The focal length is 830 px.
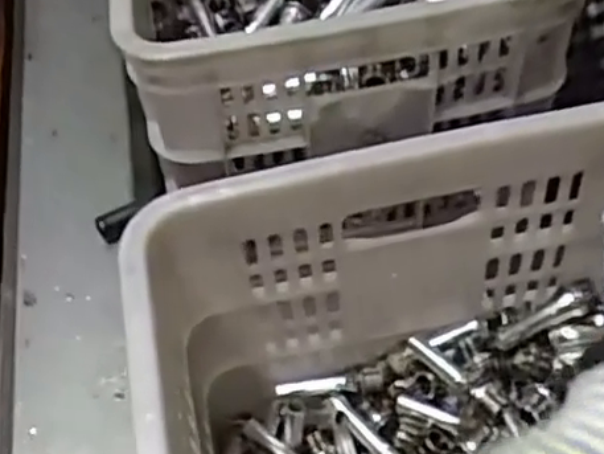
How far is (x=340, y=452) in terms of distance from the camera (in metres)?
0.630

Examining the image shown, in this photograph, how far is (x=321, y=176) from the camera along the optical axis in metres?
0.486

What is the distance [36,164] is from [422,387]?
36.1cm

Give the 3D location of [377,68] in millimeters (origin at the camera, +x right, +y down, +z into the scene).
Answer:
(58, -122, 637)

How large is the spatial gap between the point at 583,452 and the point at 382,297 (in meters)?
0.324

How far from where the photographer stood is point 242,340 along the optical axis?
0.608 m

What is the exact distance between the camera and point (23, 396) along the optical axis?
538mm

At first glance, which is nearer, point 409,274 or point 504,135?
point 504,135

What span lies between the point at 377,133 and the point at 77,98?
269mm

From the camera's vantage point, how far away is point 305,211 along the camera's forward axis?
0.506 metres

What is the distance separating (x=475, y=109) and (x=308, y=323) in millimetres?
222

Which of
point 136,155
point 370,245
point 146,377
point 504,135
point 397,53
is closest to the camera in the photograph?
point 146,377

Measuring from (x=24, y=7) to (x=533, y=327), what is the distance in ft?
2.063

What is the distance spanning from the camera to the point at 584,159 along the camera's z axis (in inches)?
20.39

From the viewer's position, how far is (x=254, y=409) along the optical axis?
0.675 metres

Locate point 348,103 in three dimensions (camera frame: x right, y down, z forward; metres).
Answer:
(0.036, -0.095, 0.643)

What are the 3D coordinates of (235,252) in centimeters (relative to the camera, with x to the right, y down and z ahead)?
(-4.2, 1.6, 52.9)

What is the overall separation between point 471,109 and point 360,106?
9.4cm

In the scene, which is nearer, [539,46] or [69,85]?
[539,46]

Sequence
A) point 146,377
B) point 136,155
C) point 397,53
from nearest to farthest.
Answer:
1. point 146,377
2. point 397,53
3. point 136,155

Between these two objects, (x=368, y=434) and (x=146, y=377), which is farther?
(x=368, y=434)

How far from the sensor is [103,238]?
602 millimetres

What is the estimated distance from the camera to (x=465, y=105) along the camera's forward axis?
0.667 m
